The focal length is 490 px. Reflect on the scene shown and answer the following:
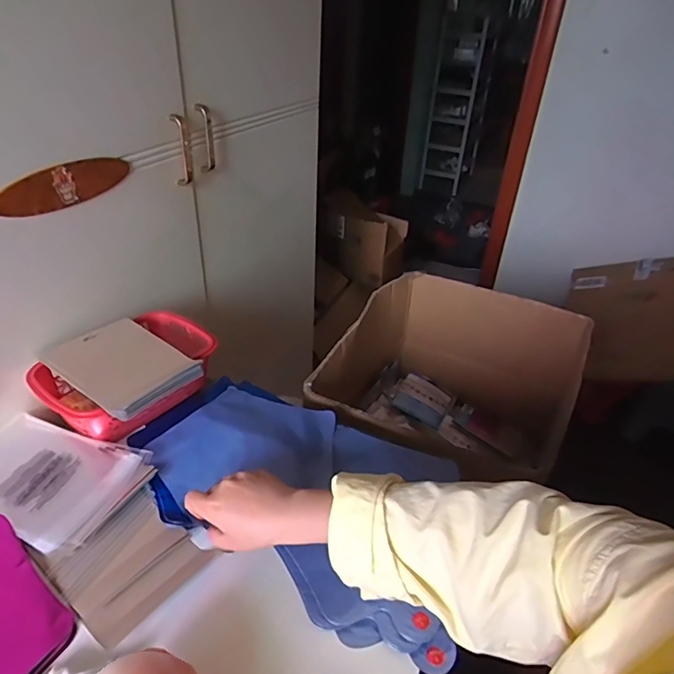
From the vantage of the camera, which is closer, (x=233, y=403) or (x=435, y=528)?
(x=435, y=528)

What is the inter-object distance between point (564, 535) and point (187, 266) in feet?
2.52

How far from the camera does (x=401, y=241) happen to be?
6.972 feet

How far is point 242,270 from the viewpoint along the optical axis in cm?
156.3

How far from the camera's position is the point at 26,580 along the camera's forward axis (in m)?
0.47

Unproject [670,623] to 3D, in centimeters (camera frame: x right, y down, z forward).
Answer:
(18.7, 16.0, 27.4)

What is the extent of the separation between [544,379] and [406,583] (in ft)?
3.16

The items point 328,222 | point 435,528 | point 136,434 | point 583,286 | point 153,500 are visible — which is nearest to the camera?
point 435,528

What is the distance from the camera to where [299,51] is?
44.44 inches

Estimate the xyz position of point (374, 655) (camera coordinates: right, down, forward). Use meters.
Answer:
(0.034, 0.288, 0.442)

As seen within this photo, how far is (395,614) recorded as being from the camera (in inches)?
18.05

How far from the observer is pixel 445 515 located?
395mm

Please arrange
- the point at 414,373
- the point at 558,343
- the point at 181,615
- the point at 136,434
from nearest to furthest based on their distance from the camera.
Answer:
1. the point at 181,615
2. the point at 136,434
3. the point at 558,343
4. the point at 414,373

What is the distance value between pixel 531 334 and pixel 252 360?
922 mm

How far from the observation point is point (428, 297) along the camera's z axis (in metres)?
1.18

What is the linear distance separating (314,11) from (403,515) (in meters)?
1.06

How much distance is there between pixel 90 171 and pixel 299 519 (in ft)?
1.64

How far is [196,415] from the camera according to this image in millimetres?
675

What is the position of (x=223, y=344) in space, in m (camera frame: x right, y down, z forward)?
(-0.384, 0.025, 1.652)

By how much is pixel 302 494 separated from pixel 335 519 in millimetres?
48

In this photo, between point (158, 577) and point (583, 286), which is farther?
point (583, 286)

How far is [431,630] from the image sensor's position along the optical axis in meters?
0.45

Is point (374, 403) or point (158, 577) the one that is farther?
point (374, 403)
